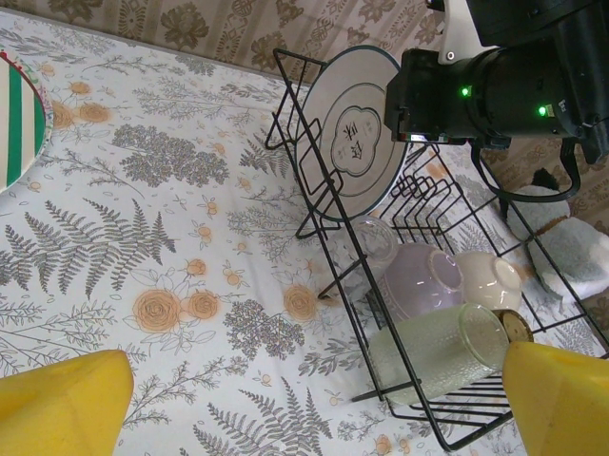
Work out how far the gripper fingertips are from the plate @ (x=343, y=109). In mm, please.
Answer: About 375 millimeters.
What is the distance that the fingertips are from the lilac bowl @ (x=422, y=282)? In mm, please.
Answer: About 329 millimeters.
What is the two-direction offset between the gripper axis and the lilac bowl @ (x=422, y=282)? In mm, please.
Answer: Right: 120 millimeters, down: 155 millimeters.
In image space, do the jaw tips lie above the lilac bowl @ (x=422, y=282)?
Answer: No.
